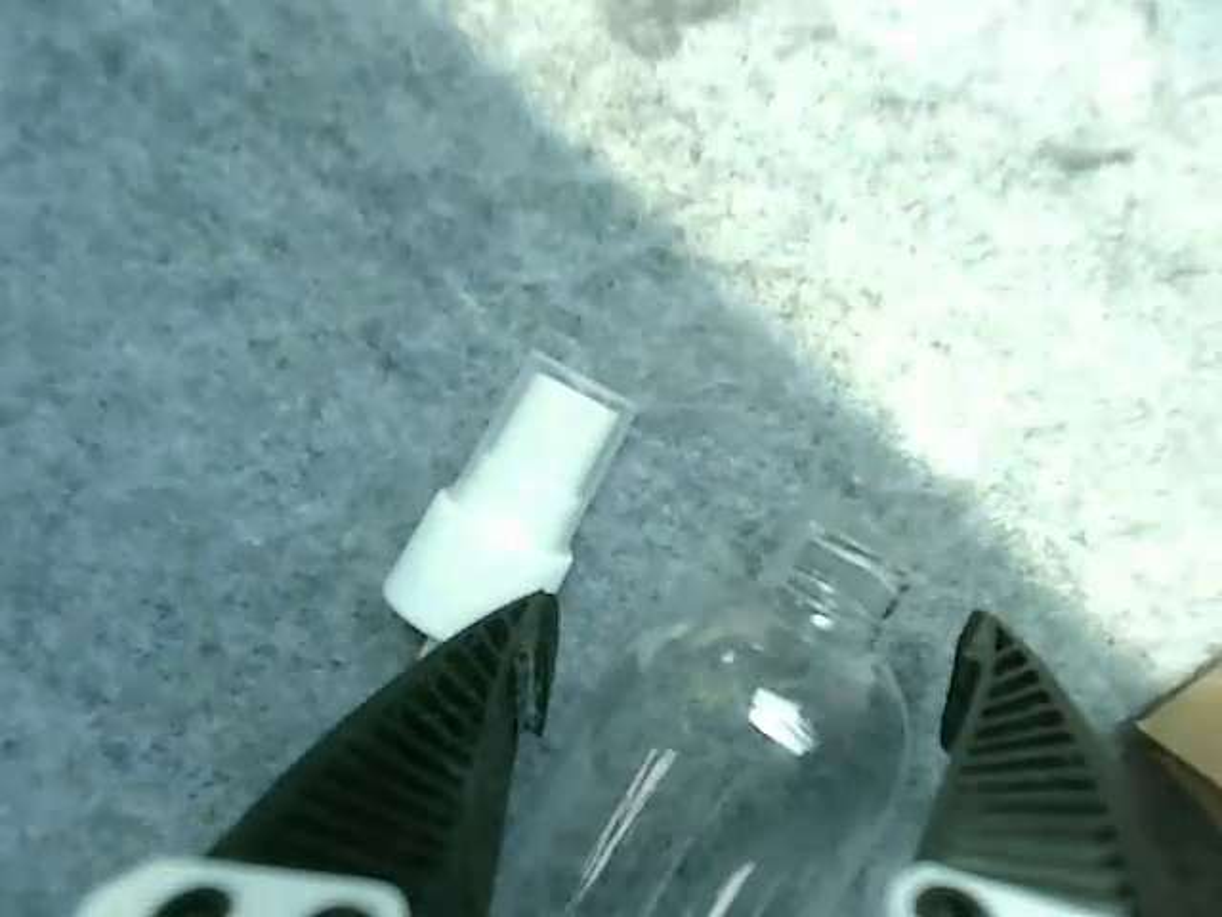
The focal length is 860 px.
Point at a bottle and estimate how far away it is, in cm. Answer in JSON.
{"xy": [722, 784], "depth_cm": 13.0}
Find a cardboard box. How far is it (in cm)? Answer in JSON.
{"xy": [1180, 726], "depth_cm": 12.7}
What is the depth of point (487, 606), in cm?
11.6
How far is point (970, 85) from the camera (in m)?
0.12
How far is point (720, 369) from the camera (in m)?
0.13
